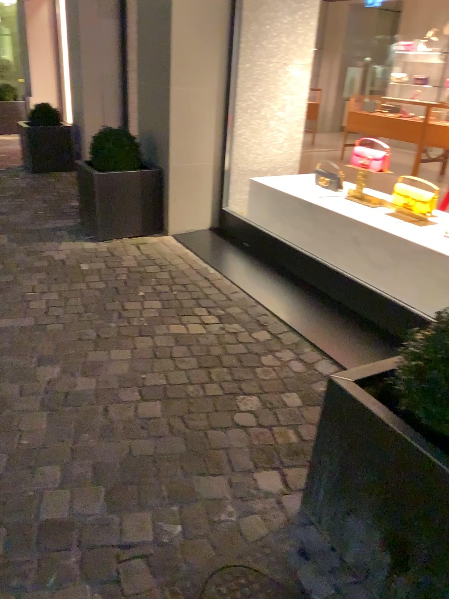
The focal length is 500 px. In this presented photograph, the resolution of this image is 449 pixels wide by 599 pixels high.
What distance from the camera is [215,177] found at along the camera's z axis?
3977 mm

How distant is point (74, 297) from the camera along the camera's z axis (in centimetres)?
284

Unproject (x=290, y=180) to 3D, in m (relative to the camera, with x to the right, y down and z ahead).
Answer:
(0.52, -0.87, 3.85)

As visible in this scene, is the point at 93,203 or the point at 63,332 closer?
the point at 63,332

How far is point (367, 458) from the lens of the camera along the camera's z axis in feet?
4.23

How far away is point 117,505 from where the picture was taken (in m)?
1.52

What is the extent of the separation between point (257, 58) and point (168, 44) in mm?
725

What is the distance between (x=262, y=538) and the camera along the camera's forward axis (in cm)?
147

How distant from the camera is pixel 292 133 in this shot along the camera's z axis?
4145 millimetres

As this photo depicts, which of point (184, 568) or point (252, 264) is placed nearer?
point (184, 568)

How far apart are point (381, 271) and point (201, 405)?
1422mm

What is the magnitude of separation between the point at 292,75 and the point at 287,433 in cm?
301

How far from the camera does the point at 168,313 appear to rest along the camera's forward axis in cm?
274

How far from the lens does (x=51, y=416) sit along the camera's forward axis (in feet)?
6.14

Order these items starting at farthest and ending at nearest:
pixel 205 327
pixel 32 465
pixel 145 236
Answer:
pixel 145 236
pixel 205 327
pixel 32 465

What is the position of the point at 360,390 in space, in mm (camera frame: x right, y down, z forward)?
(379, 271, 1377)

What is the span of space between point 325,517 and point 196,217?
2.90 m

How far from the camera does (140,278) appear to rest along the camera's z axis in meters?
3.16

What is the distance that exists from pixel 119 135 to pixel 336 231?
1.86 m

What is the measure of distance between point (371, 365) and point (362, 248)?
5.28ft

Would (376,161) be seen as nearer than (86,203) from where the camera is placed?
Yes

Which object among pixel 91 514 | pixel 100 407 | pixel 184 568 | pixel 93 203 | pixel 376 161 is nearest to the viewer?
pixel 184 568

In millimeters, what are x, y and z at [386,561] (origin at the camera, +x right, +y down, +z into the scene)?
(415, 686, 1267)
